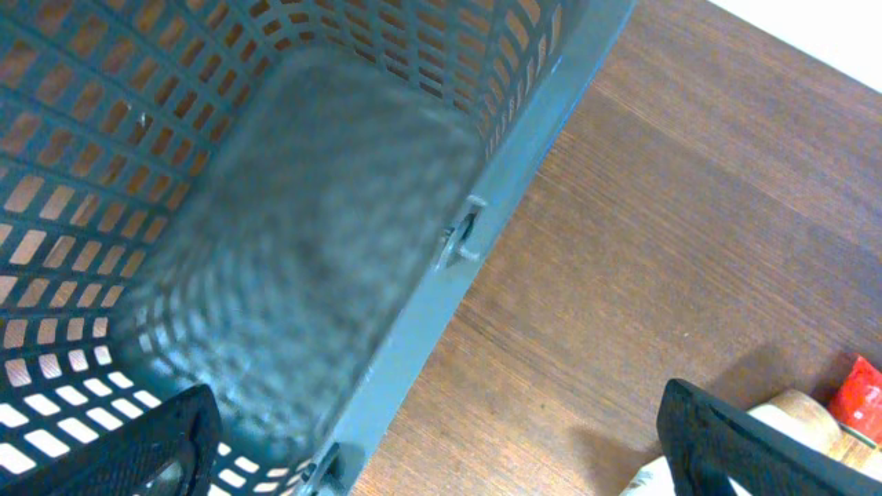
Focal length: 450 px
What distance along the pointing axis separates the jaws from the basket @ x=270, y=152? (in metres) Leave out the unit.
0.351

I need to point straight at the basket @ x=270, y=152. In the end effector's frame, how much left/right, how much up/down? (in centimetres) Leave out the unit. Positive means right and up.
(-16.5, -3.2)

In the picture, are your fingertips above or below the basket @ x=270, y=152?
below

